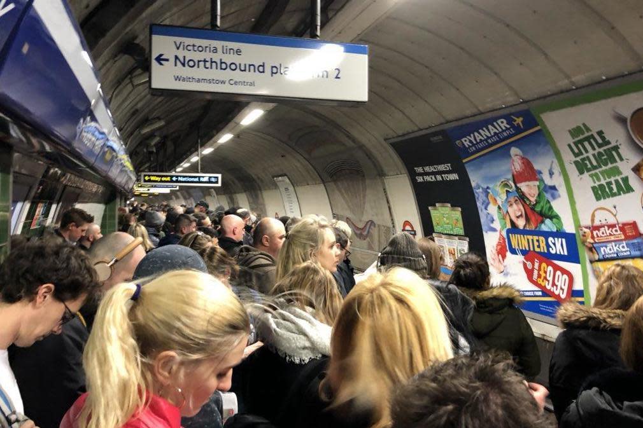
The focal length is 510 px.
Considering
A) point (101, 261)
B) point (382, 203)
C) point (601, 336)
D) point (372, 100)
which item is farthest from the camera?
point (382, 203)

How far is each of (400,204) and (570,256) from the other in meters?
4.51

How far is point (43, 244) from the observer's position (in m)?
2.30

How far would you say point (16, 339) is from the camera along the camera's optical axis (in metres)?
2.04

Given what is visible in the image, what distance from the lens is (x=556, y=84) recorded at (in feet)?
18.1

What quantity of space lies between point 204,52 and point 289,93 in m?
0.75

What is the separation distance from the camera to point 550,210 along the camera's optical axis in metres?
6.19

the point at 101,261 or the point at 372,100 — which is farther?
the point at 372,100

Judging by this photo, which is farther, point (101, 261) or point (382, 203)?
point (382, 203)

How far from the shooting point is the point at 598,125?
521cm

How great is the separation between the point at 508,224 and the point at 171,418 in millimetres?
6360

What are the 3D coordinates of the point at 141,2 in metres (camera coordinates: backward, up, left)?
(-4.52, 1.88, 1.60)

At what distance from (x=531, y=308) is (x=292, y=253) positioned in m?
4.45

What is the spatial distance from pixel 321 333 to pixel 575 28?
14.1 ft

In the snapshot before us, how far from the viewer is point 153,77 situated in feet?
12.9

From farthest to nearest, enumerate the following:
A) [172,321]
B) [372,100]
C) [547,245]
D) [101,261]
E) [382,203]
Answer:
1. [382,203]
2. [372,100]
3. [547,245]
4. [101,261]
5. [172,321]

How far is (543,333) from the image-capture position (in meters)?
6.46

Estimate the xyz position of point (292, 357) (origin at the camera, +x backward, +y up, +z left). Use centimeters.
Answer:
(-188, -53, 11)

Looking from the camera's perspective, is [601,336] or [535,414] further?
[601,336]

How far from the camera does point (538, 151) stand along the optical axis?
6.18 m

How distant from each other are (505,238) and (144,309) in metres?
6.39

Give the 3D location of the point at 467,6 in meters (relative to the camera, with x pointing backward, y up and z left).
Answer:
(-5.27, 2.15, -1.51)

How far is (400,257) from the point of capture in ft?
12.3
